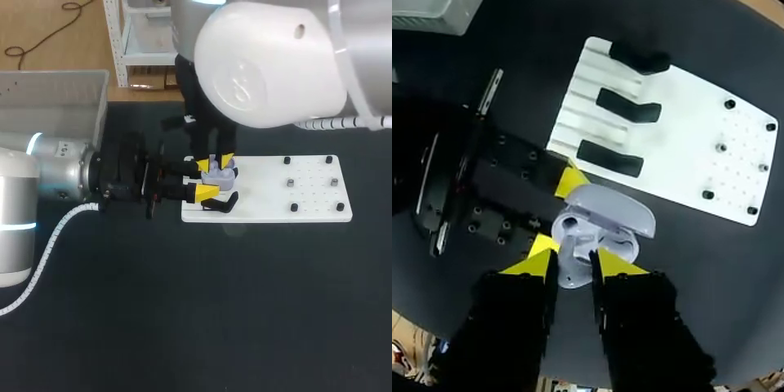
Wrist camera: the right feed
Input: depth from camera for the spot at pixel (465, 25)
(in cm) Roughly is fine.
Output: 24 cm.
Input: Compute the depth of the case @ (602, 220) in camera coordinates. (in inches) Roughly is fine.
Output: 5 in.
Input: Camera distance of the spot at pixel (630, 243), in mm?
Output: 133 mm.
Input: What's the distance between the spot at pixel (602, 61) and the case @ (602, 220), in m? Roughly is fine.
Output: 0.21 m.
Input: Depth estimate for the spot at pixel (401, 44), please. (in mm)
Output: 244 mm.
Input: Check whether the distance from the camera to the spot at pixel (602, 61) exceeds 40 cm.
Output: No.
